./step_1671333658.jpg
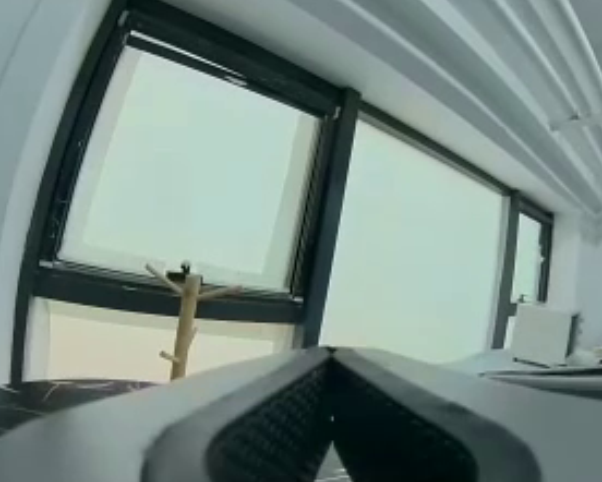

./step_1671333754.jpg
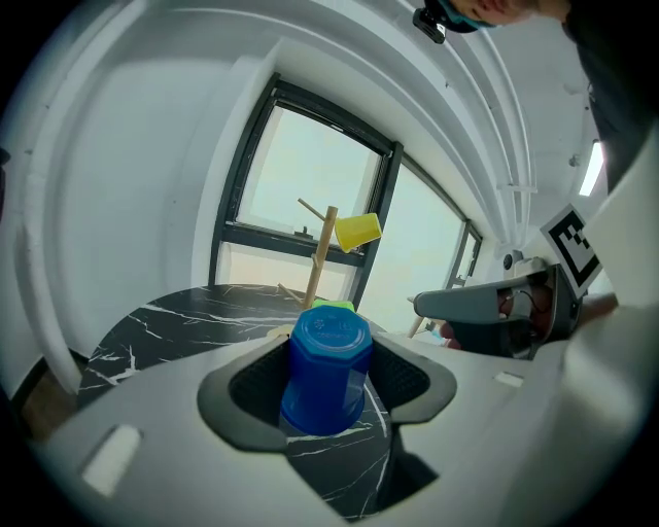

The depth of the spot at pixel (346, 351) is 0.3 feet.
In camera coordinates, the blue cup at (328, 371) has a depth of 0.3 feet.
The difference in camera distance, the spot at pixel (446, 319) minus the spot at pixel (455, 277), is -6.0 feet.
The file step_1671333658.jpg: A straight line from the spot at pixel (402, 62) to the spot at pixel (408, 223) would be 2.7 feet long.
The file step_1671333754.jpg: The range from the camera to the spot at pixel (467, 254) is 6.9 feet.
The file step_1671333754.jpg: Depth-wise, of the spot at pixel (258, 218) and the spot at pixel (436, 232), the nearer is the spot at pixel (258, 218).
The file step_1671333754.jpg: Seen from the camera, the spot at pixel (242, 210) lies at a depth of 2.5 feet.
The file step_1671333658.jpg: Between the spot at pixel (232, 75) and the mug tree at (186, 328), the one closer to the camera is the mug tree at (186, 328).
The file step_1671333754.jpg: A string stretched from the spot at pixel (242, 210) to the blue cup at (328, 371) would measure 2.9 feet.
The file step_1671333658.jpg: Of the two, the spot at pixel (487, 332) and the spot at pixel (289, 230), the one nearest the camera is the spot at pixel (289, 230).
